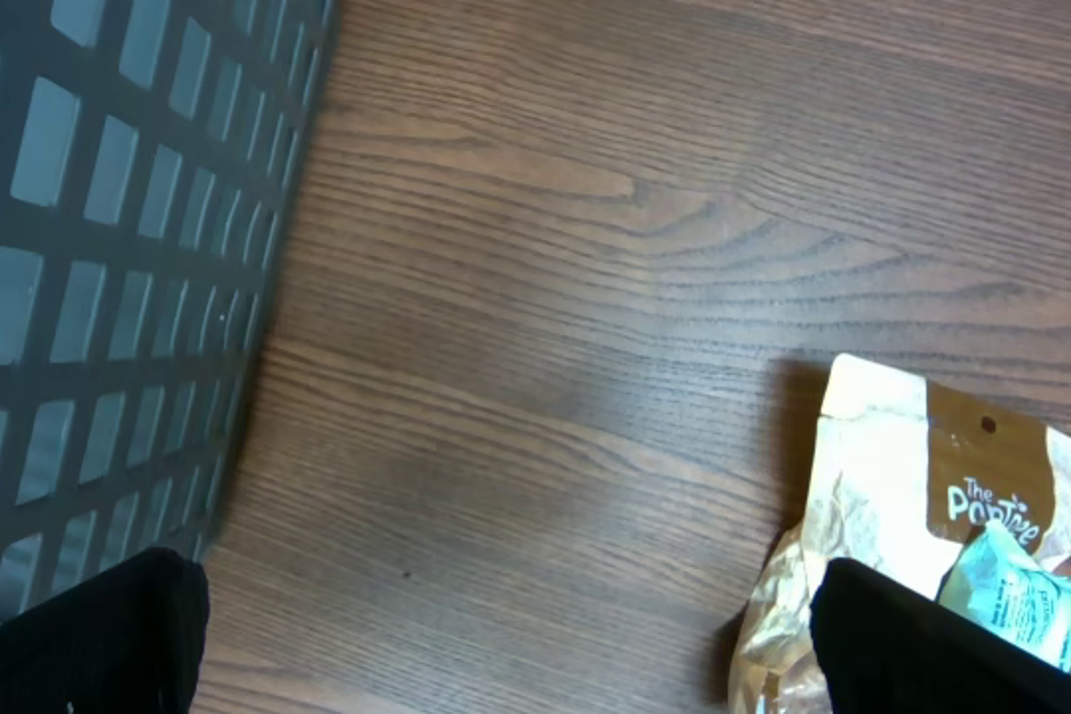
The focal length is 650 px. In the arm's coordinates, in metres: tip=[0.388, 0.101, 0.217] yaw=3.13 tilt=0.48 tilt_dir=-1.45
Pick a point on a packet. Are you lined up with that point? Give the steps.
Packet: pixel (1026, 603)
Going straight down, the gripper lands at: (530, 435)
Offset right in the image ~ 0.186 m
Offset up in the image ~ -0.053 m
Image right, in the arm's axes = (cos(yaw), sin(yaw)) = (cos(3.13), sin(3.13)) = (-1.000, 0.012)
Image up, in the arm's axes = (-sin(yaw), cos(yaw)) = (-0.012, -1.000)
Move = offset right * image right + offset up * image up = 0.186 * (-1.000, 0.012) + (-0.053) * (-0.012, -1.000) = (-0.185, 0.055) m
Target = tip + move = (0.388, 0.101) + (-0.185, 0.055) = (0.203, 0.156) m
Length of the move = sqrt((-0.185)**2 + 0.055**2) = 0.193 m
Lined up (within 0.02 m)? 0.193 >= 0.02, so no
